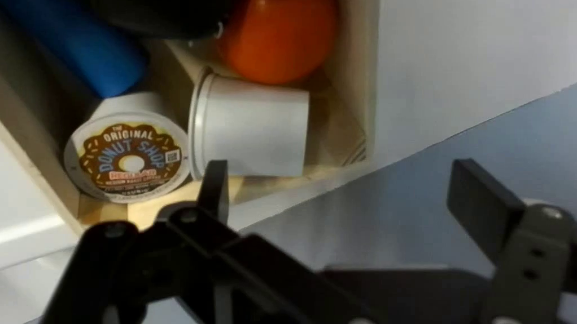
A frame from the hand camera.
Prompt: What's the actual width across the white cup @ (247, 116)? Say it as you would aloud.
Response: forty-seven millimetres

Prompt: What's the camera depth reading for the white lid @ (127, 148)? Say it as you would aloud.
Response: one hundred sixty-five millimetres

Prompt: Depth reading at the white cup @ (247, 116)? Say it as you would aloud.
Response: one hundred sixty-six millimetres

